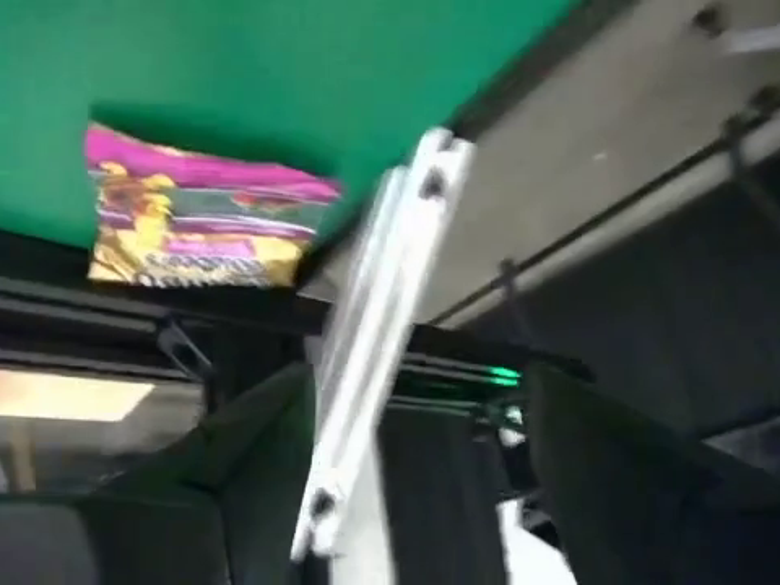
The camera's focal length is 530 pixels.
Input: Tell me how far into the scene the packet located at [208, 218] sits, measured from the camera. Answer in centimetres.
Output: 20 centimetres.
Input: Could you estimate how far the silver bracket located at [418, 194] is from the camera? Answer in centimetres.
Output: 19 centimetres.
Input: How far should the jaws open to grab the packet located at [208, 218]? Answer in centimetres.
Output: 8 centimetres.
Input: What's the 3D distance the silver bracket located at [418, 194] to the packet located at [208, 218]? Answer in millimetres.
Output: 81 millimetres.
